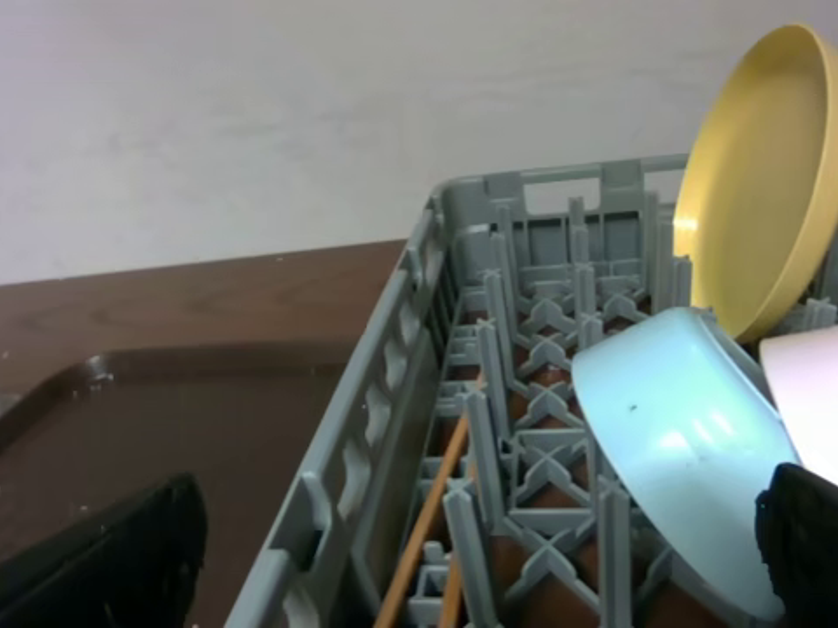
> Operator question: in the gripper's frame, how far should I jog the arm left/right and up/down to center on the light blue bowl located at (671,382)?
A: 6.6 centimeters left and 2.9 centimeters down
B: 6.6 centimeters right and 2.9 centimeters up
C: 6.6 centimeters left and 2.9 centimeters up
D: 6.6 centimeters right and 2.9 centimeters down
D
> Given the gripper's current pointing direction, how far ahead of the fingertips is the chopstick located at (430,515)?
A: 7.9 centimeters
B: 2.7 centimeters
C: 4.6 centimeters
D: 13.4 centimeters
D
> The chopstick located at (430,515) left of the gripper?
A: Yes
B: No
A
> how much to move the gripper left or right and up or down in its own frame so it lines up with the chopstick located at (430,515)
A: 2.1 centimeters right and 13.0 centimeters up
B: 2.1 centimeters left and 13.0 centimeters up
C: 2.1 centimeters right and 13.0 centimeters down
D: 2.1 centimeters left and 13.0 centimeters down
D
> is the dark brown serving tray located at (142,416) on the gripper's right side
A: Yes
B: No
B
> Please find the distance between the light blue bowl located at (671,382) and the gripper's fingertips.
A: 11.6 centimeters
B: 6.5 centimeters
A
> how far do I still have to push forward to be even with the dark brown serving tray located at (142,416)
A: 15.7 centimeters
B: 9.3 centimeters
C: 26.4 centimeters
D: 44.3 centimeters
C
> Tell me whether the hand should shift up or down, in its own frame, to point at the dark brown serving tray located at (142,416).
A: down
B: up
A
